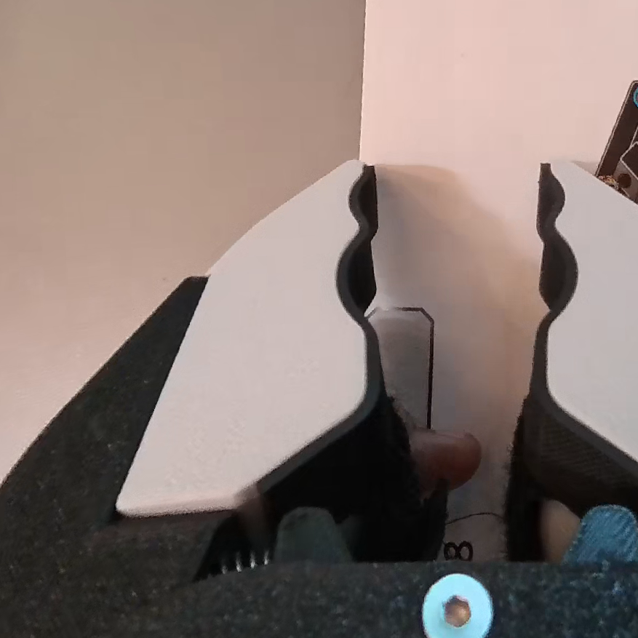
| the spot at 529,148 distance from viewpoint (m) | 0.136 |
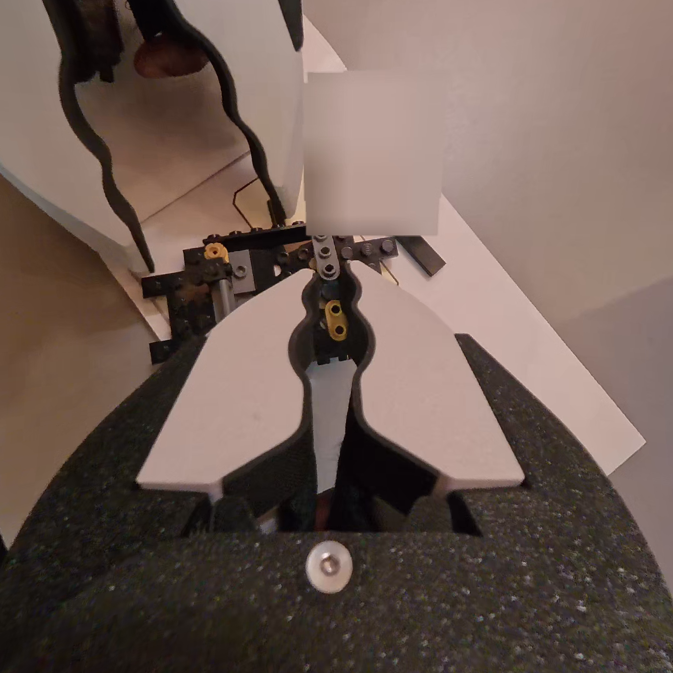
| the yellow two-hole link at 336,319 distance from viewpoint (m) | 0.145 |
